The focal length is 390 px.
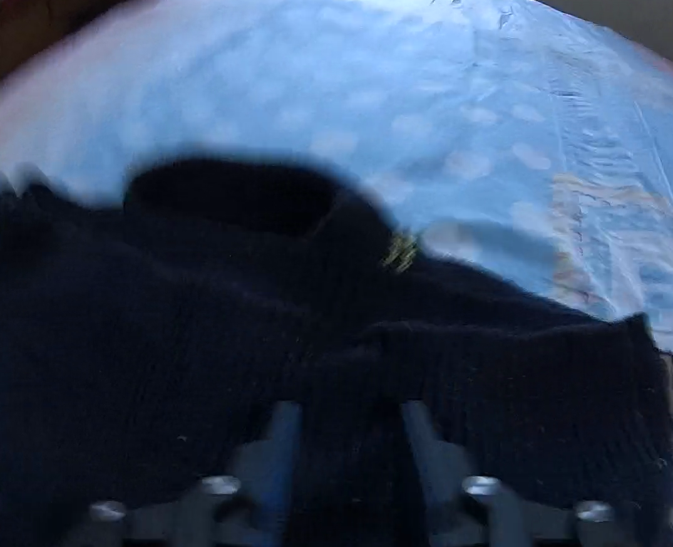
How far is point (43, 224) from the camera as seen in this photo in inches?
6.53

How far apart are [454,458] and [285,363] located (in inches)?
2.58

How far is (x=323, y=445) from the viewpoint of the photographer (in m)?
0.109

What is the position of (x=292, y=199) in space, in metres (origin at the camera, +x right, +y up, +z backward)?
(-0.018, 0.030, -0.153)

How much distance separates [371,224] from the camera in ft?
0.474

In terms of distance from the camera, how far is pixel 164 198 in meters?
0.165

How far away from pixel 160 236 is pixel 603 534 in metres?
0.182

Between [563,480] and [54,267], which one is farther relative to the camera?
[54,267]

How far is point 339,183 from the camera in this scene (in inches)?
5.79

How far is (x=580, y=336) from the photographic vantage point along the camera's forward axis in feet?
0.427

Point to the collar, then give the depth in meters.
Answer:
(230, 195), 0.160 meters

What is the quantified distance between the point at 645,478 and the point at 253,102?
33.6 cm

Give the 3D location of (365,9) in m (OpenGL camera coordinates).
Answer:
(0.039, 0.381, -0.460)

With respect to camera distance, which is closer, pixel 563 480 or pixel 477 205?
pixel 563 480

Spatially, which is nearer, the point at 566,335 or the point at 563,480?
the point at 563,480

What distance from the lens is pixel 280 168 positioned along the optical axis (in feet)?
0.510

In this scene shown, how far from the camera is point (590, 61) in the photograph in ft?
1.376

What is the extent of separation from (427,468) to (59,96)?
0.517 m
